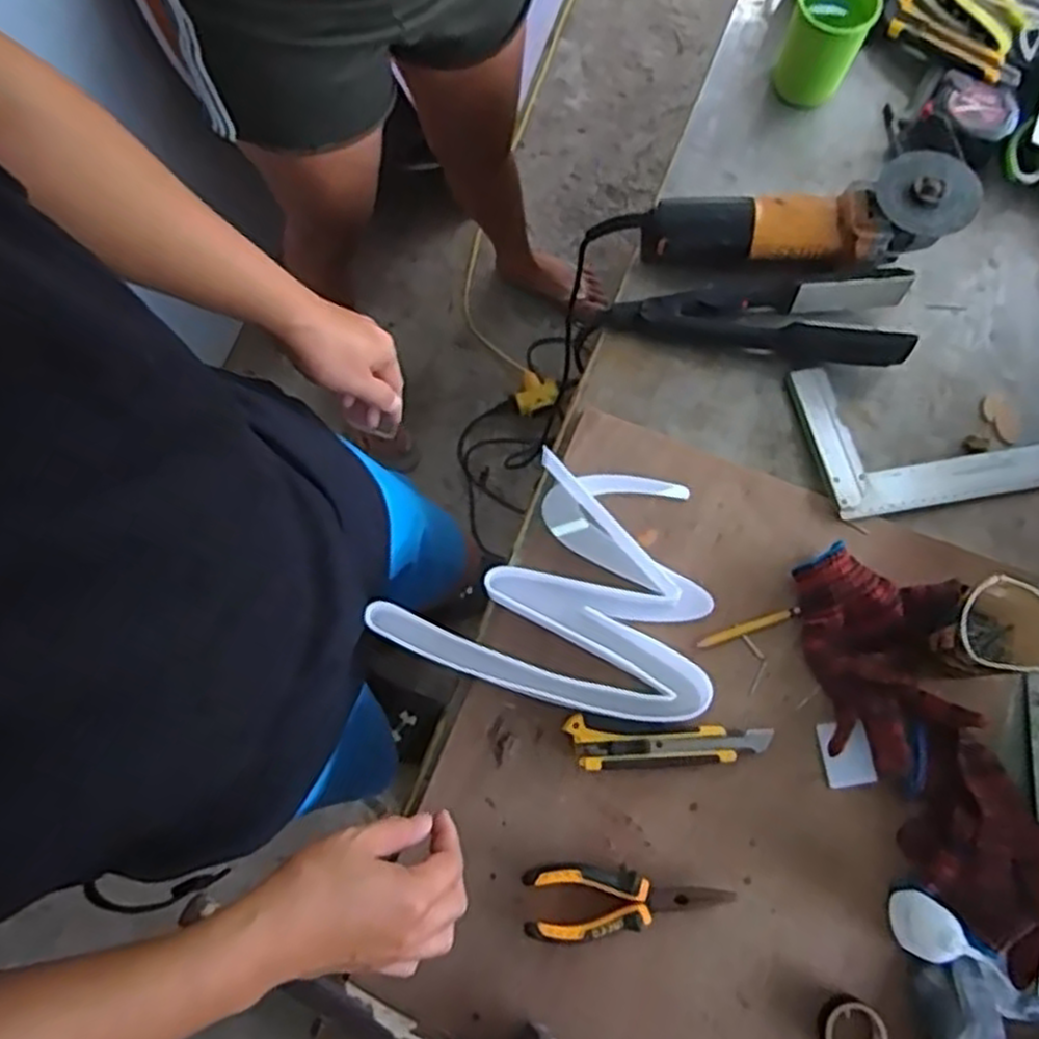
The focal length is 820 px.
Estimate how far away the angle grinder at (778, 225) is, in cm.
75.6
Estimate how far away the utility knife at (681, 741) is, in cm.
66.2
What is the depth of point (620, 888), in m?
0.62
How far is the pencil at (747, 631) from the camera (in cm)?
68.8
